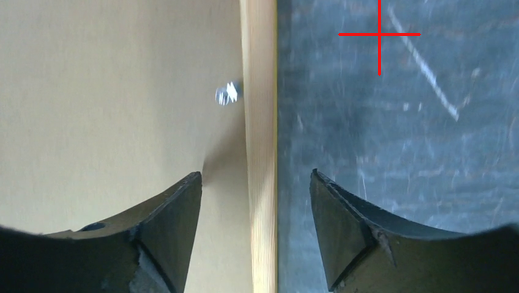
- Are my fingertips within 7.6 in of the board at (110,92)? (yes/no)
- Yes.
